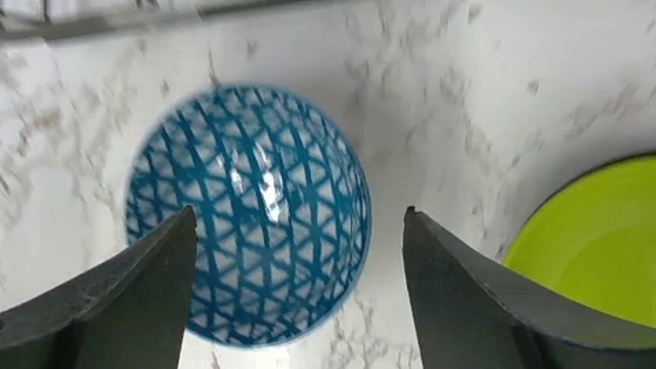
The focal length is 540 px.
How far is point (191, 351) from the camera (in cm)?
30.5
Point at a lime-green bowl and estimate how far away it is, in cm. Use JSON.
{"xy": [642, 241], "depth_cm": 23.5}
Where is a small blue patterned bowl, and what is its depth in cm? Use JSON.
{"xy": [267, 170], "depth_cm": 27.5}
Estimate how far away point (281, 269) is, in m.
0.27
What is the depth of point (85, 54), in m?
0.33
